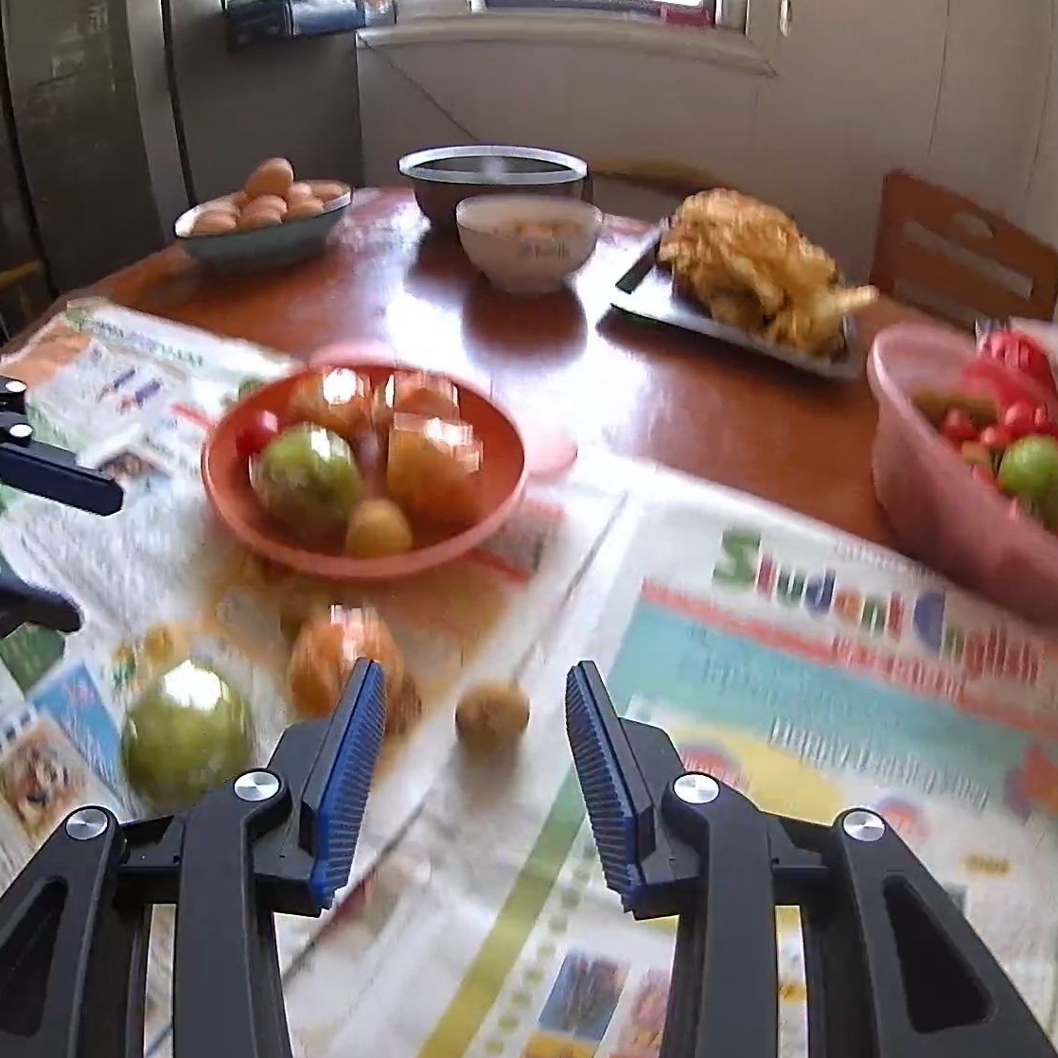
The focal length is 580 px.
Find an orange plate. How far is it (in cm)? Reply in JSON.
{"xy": [225, 476], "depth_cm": 24.7}
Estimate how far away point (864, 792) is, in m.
0.159
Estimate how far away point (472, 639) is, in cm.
21.2
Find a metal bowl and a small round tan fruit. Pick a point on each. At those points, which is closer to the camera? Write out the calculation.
Metal bowl: at (446, 177), depth ≈ 45.6 cm
Small round tan fruit: at (493, 711), depth ≈ 17.1 cm
Comparison: 17.1 < 45.6
Answer: small round tan fruit
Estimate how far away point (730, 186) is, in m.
0.974
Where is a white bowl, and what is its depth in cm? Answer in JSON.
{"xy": [525, 245], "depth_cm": 37.3}
